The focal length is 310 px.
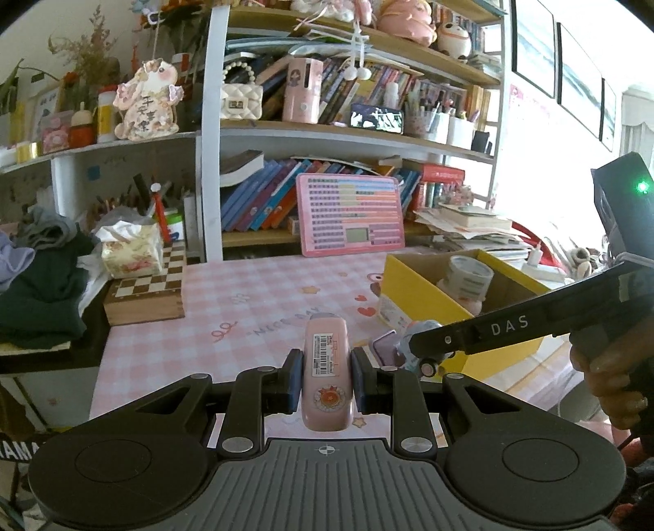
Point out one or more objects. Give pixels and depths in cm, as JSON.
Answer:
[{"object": "pink tube", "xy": [327, 370], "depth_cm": 12.1}]

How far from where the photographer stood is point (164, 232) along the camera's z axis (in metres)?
0.642

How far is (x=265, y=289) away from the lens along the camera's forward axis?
1.988ft

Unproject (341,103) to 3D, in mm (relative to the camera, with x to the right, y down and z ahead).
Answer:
(36, -492, 742)

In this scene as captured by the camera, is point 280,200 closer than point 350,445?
No

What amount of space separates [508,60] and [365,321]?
43.41 inches

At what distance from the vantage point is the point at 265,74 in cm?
60.6

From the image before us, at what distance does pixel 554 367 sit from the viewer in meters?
0.424

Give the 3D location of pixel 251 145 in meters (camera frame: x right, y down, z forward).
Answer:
(-0.238, -0.418, 0.852)

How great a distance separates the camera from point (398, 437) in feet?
0.207

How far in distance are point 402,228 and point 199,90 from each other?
0.670 metres

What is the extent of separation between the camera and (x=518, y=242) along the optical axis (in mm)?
855

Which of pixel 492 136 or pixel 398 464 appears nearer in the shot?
pixel 398 464

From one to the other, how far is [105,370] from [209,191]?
439mm

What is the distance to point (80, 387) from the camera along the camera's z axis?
1.156ft

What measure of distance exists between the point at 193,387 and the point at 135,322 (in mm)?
468

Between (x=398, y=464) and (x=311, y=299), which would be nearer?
(x=398, y=464)

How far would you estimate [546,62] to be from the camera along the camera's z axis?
114.5 centimetres
